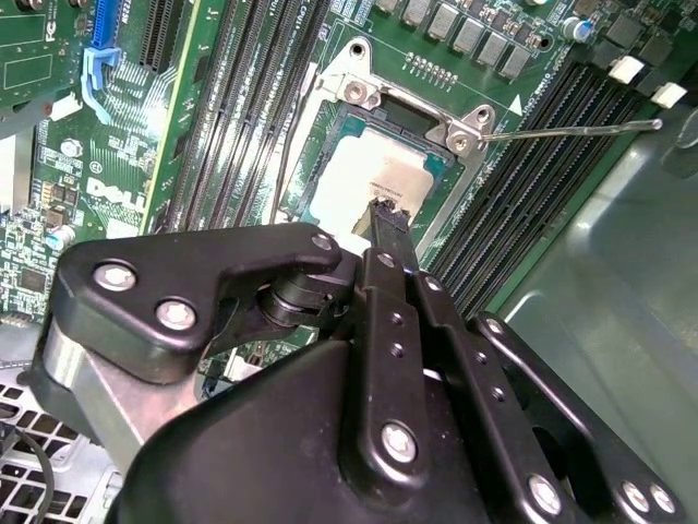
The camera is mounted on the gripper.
**Estimate how far from the lens the surface at <74, 107> is. Use a full sentence.**
From the viewpoint of this photo, the surface at <74, 107> is 6.7 in away.

**What is the depth value of the surface at <220, 142>? Use a full sentence.**
Relative to the camera, the surface at <220, 142> sits at a depth of 6.9 in.

**Depth difference? the surface at <422, 61> vs. the surface at <605, 454>. Use a full sentence.**
The front-to-back separation from the surface at <605, 454> back to the surface at <422, 61> is 2.9 in.

**depth of the surface at <477, 476>
Use a full sentence.**
The surface at <477, 476> sits 2.9 in from the camera.

**is the camera less than 11 in away from the surface at <519, 115>
Answer yes or no.**
Yes

**Depth of the surface at <82, 391> from the viewer? Use a full sentence.**
The surface at <82, 391> appears at a camera distance of 2.8 in.

